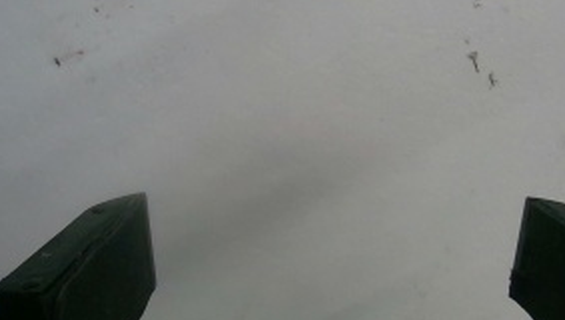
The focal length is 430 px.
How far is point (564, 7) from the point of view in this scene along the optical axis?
6.29 inches

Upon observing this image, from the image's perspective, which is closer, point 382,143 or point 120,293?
point 120,293

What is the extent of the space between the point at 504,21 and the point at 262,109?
9.3cm

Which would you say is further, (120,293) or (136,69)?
(136,69)

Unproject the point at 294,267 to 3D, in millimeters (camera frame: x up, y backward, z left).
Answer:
(-39, -156, -4)

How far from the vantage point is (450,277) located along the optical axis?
163mm

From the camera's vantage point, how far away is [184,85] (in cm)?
14.7

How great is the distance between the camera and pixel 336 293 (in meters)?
0.159

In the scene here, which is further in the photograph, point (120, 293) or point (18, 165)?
point (18, 165)

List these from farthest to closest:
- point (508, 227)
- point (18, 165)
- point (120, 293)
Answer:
point (508, 227) → point (18, 165) → point (120, 293)

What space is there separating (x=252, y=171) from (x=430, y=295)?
83mm

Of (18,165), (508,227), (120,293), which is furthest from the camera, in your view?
(508,227)

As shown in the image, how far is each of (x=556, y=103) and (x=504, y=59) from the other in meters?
0.027

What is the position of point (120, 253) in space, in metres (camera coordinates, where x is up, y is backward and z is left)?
(-0.017, -0.081, 0.030)

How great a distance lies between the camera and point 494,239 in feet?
0.539

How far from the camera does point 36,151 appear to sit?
0.143 meters

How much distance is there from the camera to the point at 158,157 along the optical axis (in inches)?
5.80

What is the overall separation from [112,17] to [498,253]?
162mm

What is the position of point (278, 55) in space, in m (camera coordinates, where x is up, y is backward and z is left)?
(0.035, -0.149, 0.001)

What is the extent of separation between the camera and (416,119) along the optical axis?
157 millimetres

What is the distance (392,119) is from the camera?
15.6 cm

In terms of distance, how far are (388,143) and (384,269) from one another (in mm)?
47

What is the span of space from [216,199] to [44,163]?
2.25 inches
